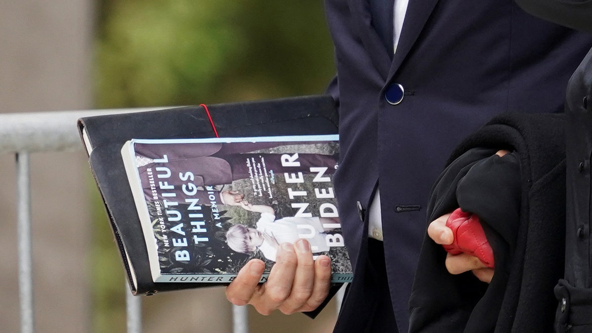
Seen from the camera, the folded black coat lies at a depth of 1.4 m.
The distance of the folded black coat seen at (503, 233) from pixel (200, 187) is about 0.6 m.
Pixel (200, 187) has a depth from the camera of 1.8 m.
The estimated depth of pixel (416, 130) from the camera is 1.7 m.
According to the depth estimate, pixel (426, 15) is 1.6 m from the camera.
